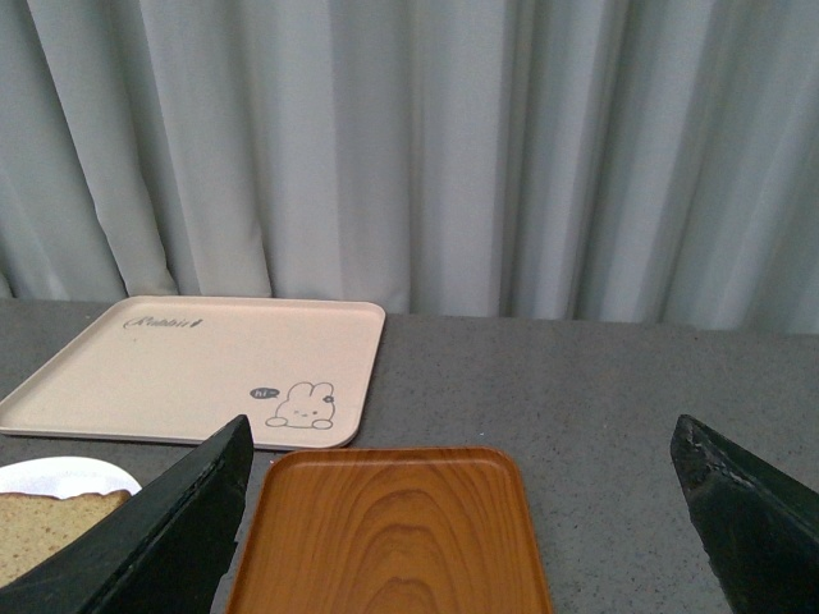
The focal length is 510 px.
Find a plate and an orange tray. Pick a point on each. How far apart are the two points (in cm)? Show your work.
Plate: at (58, 476), depth ≈ 42.3 cm
Orange tray: at (374, 531), depth ≈ 39.9 cm
Gap in the image plane ≈ 26.9 cm
Depth gap = 42.3 - 39.9 = 2.4 cm
Distance = √(gap in the image plane² + depth gap²) = √(26.9² + 2.4²) = 27.0 cm
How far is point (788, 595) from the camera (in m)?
0.072
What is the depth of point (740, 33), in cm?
53.1
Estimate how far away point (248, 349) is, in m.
0.623
